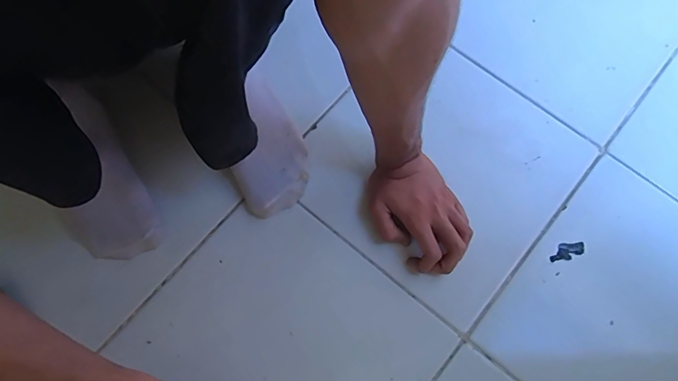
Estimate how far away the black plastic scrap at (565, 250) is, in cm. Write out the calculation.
Opposite edges: (550, 255), (584, 252)
Physical span ≈ 4.0 cm
Span in pixels = sqrt((584 - 550)^2 + (255 - 252)^2) = 34 px
Focal length ≈ 450 px
Distance from the camera = focal length * physical span / span in pixels = 450 * 4.0 / 34 = 52.9 cm
